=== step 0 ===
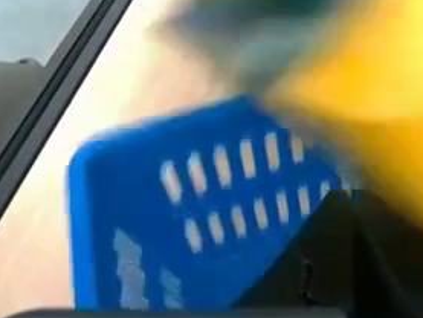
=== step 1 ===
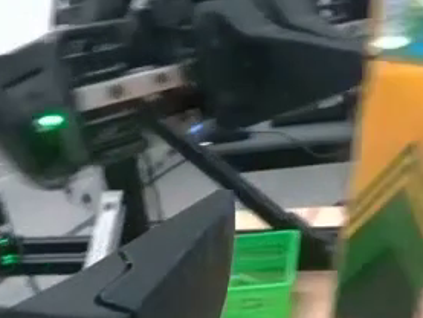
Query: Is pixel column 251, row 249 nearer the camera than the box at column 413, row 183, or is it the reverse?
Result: box at column 413, row 183
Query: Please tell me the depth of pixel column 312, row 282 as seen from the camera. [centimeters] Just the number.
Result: 53.5
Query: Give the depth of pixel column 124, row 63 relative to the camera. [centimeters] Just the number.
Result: 22.5
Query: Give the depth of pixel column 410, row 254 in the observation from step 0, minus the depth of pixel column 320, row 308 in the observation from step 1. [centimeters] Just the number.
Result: -41.5
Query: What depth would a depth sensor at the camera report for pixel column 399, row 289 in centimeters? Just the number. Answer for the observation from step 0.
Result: 6.4
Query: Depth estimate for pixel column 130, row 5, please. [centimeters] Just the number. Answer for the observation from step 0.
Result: 25.1
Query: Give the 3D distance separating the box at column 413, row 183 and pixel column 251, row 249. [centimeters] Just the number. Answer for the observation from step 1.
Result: 43.3
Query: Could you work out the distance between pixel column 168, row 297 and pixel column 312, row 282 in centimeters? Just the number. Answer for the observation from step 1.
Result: 49.1
